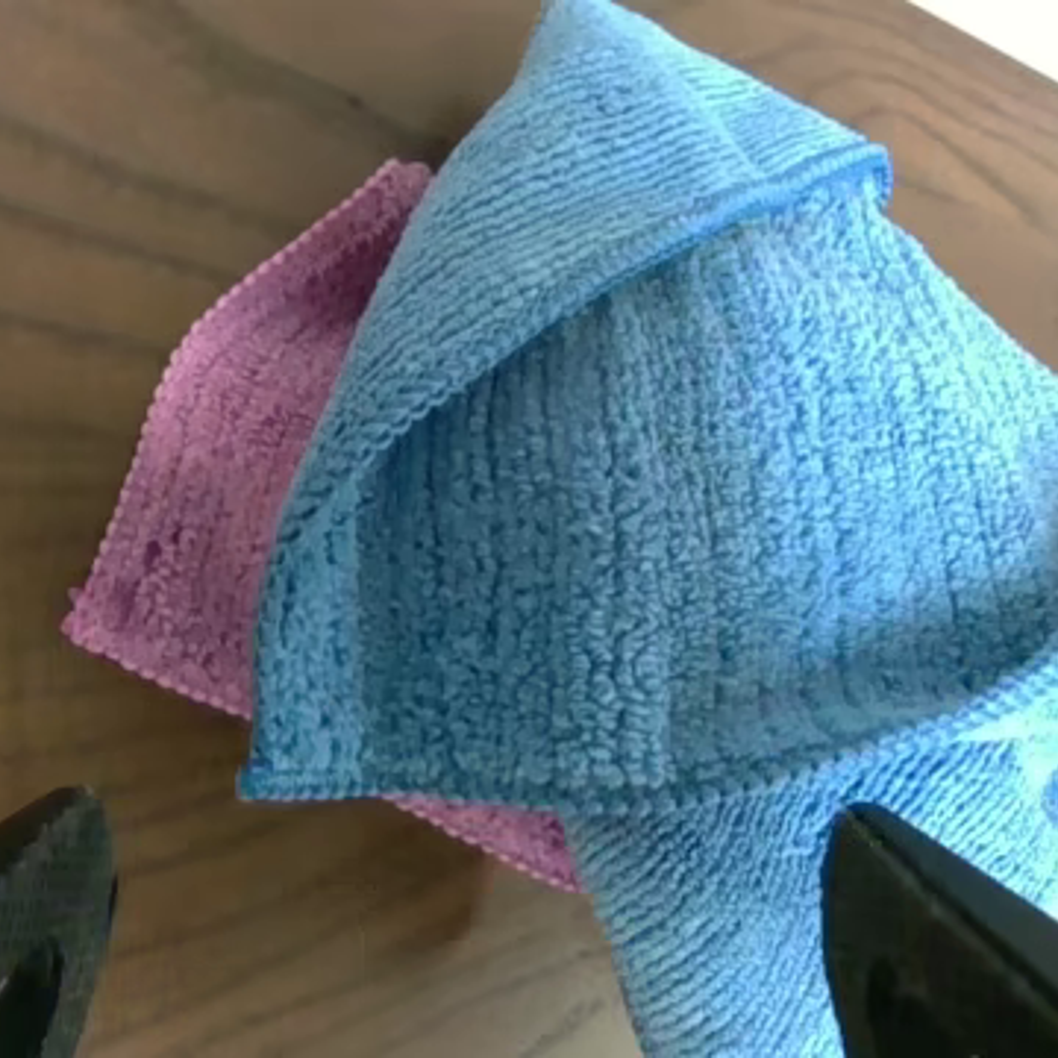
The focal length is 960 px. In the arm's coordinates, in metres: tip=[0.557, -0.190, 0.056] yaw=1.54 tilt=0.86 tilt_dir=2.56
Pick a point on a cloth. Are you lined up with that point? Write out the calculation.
Cloth: at (736, 568)
Going straight down, the gripper lands at: (252, 844)
Offset right in the picture ≈ 0.043 m
Offset up in the picture ≈ 0.037 m
Picture right, in the arm's axes = (cos(yaw), sin(yaw)) = (cos(1.54), sin(1.54)) = (0.031, 1.000)
Picture up, in the arm's axes = (-sin(yaw), cos(yaw)) = (-1.000, 0.031)
Move = offset right × picture right + offset up × picture up = 0.043 × (0.031, 1.000) + 0.037 × (-1.000, 0.031) = (-0.036, 0.044) m
Target = tip + move = (0.557, -0.190) + (-0.036, 0.044) = (0.521, -0.146) m
Length of the move = √((-0.036)² + 0.044²) = 0.057 m
Lined up (within 0.02 m)? 0.057 ≥ 0.02, so no
